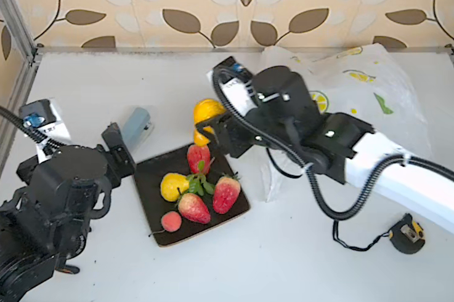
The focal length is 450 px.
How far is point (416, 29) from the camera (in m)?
1.208
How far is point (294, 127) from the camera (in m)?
0.593
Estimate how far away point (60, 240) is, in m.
0.470
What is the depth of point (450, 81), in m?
1.177
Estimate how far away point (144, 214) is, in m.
0.919
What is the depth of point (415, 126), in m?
0.948
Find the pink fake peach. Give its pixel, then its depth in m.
(172, 221), 0.886 m
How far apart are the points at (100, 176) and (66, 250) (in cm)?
10.1
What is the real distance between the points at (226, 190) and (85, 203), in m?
0.482
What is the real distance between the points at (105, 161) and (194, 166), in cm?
48.2
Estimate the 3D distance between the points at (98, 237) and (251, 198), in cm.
31.8
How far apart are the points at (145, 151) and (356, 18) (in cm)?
64.3
